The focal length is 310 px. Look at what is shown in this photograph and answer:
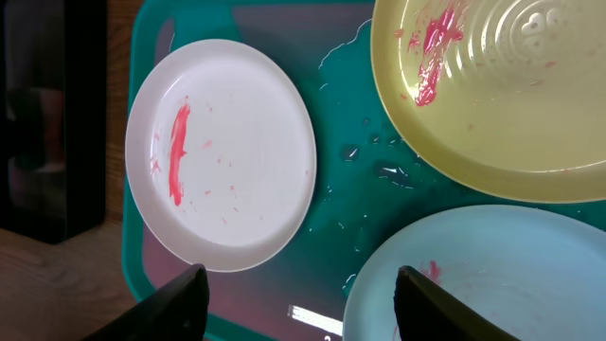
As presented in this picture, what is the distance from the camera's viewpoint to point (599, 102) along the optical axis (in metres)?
0.165

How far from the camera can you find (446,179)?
20.3 cm

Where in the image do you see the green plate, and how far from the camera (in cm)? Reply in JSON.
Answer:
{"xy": [502, 95], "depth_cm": 18.1}

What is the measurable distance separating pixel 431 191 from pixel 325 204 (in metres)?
0.076

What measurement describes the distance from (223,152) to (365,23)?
150 mm

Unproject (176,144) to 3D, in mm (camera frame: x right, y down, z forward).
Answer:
(-114, -23, 282)

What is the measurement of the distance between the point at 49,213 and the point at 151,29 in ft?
0.840

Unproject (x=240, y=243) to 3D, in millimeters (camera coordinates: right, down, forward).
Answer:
(-52, 65, 266)

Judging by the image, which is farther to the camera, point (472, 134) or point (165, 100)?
point (165, 100)

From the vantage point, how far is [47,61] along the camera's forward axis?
0.342 meters

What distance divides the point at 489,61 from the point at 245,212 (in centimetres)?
20.4

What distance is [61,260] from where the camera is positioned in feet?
1.199

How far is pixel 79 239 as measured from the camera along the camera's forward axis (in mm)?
351

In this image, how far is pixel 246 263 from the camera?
254 millimetres

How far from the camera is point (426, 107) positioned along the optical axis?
7.69 inches

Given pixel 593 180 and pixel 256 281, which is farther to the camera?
pixel 256 281

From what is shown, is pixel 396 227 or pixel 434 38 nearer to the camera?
pixel 434 38

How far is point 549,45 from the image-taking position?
170mm
